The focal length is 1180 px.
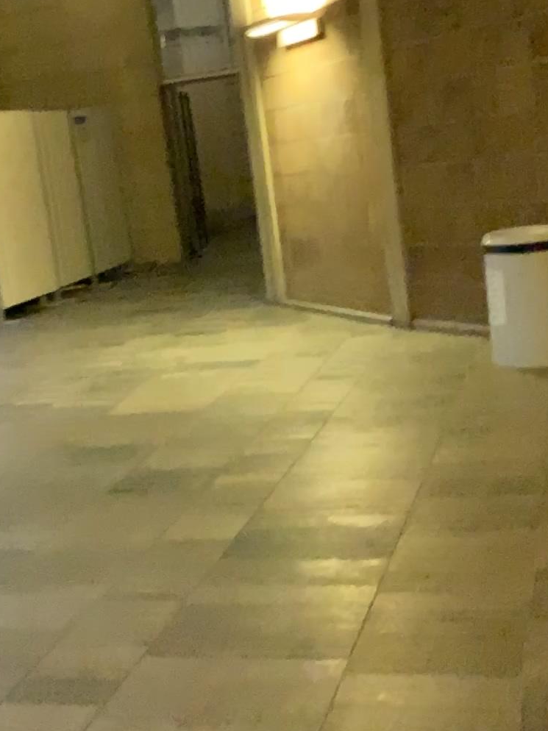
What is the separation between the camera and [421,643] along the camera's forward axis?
127 inches

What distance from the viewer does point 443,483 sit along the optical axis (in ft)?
15.0

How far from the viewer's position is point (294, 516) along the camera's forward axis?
4.40 m

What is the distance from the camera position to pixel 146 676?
10.5ft

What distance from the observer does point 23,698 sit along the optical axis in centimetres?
315

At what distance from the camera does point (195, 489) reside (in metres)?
4.86

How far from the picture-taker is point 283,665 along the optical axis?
3187 mm
